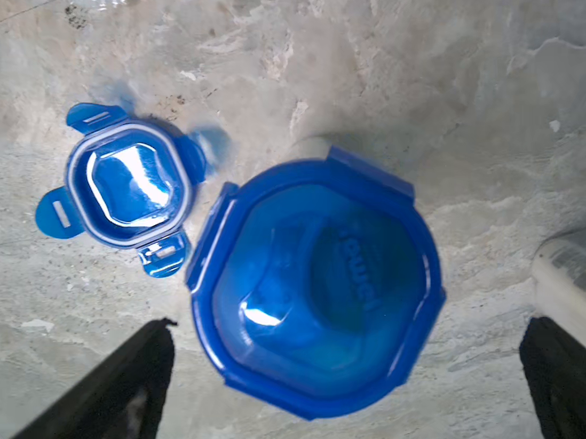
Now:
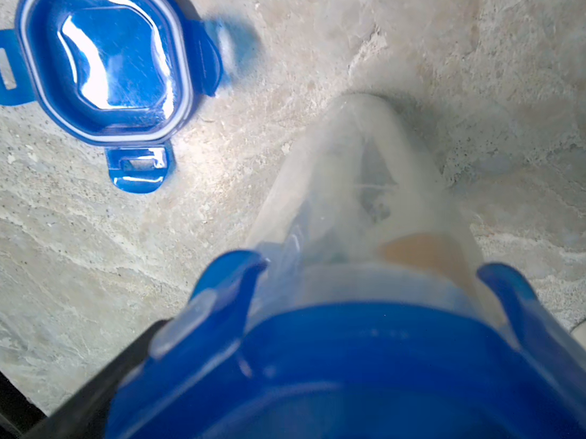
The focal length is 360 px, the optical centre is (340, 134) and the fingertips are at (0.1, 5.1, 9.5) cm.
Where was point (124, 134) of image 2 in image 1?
[149, 232]
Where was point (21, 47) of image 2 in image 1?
[70, 196]
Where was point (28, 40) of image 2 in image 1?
[74, 190]
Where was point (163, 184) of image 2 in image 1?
[184, 262]
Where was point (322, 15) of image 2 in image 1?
[261, 103]
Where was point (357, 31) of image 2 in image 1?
[286, 105]
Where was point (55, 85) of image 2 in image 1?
[95, 216]
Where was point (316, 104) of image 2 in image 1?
[275, 161]
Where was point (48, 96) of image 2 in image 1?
[92, 225]
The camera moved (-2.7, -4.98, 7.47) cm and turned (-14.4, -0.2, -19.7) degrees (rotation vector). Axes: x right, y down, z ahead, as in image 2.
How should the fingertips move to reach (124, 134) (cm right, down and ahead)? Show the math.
Match in image 1: (149, 232)
Lens distortion: small, but non-square pixels can throw off triangulation
Estimated depth ≈ 19.1 cm
Right of the camera = (x - centre x) · depth / focal length = (124 - 340) · 19.1 / 360 = -11.5 cm
Down from the camera = (y - centre y) · depth / focal length = (134 - 134) · 19.1 / 360 = 0.0 cm
From the fingertips = (right, down, depth) - fingertips = (-11.5, 0.0, 19.1) - (0.1, 5.1, 9.5) = (-11.6, -5.1, 9.6) cm
Is that point where the fingertips would close? no
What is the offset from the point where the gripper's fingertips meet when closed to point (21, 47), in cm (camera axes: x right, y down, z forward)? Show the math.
Match in image 1: (70, 196)
Lens distortion: small
Corrected for the turn = (70, 196) rotated by (14.4, 0.2, 19.7) degrees = (77, 10)
Disparity in x = 77 - 21 = 56 px
Pixels from centre = 77 - 340 = -263 px
Depth = (focal length · move right - pixels from centre · move ahead) / disparity = (360 · (-2.7) - (-263) · 7.47) / 56 = (-972 - (-1964.61)) / 56 = 992.61 / 56 = 17.7 cm
Right of the camera ≈ -15.8 cm
Down from the camera ≈ -3.9 cm
From the fingertips = (right, down, depth) - fingertips = (-15.8, -3.9, 17.7) - (0.1, 5.1, 9.5) = (-15.9, -9.0, 8.2) cm
Is that point where the fingertips would close? no
